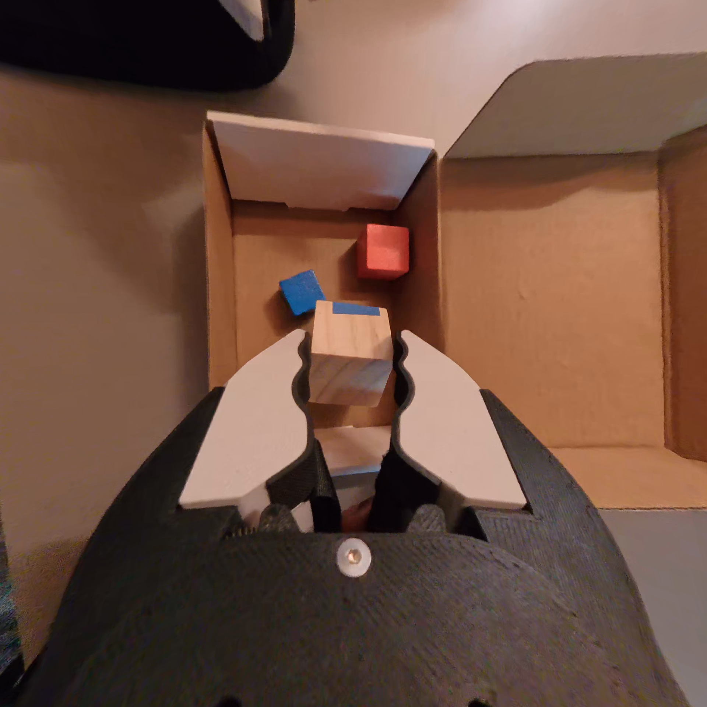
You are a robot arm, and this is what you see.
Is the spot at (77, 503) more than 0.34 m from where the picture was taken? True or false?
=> false
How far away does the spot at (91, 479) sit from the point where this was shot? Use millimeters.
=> About 160 mm from the camera.
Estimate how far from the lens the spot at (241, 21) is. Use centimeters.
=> About 7.3 cm.
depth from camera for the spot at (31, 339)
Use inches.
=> Roughly 6.0 in.
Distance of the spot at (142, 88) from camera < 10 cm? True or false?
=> false
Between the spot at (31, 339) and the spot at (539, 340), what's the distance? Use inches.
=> It comes to 10.1 in.
